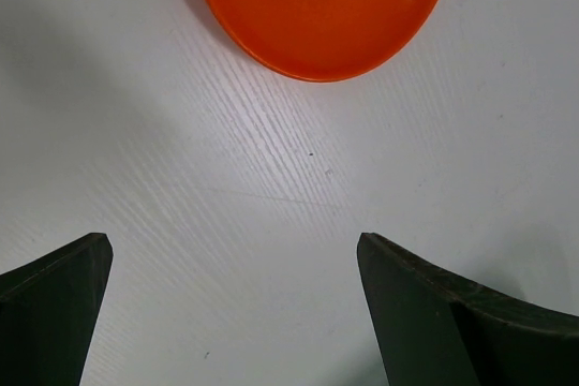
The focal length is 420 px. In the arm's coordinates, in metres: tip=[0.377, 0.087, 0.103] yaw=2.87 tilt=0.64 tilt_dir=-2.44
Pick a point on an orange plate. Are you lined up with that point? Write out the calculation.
Orange plate: at (321, 6)
Going straight down, the gripper lands at: (172, 170)
Error right in the image ≈ 0.082 m
Error up in the image ≈ 0.082 m
Image right, in the arm's axes = (cos(yaw), sin(yaw)) = (cos(2.87), sin(2.87)) = (-0.963, 0.268)
Image up, in the arm's axes = (-sin(yaw), cos(yaw)) = (-0.268, -0.963)
Move = error right * image right + error up * image up = 0.082 * (-0.963, 0.268) + 0.082 * (-0.268, -0.963) = (-0.101, -0.057) m
Goal = tip + move = (0.377, 0.087) + (-0.101, -0.057) = (0.276, 0.030) m
Distance to move = sqrt((-0.101)^2 + (-0.057)^2) = 0.116 m
Lined up (within 0.02 m)? 0.116 >= 0.02, so no
